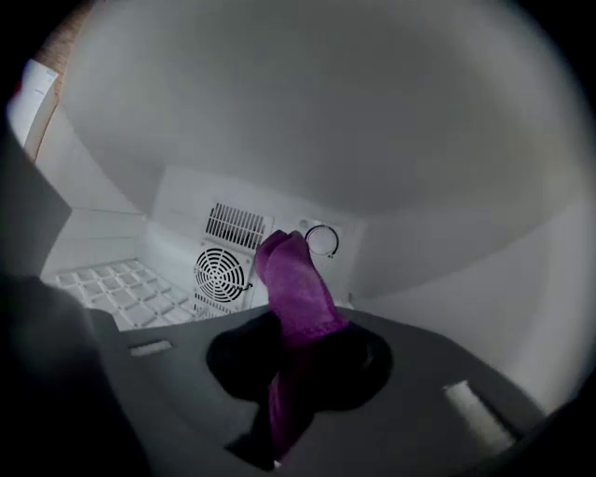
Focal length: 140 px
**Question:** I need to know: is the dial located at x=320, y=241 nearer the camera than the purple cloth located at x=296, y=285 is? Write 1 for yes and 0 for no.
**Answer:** 0

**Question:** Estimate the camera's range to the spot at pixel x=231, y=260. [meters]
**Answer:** Roughly 0.175 m.

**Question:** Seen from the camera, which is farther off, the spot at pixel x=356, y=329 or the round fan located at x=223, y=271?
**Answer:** That's the round fan located at x=223, y=271.

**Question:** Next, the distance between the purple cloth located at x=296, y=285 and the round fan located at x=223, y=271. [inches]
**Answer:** It comes to 5.1 in.

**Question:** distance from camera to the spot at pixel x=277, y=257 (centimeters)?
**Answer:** Estimated at 10.3 cm.

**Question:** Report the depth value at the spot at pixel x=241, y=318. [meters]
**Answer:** Looks like 0.076 m.

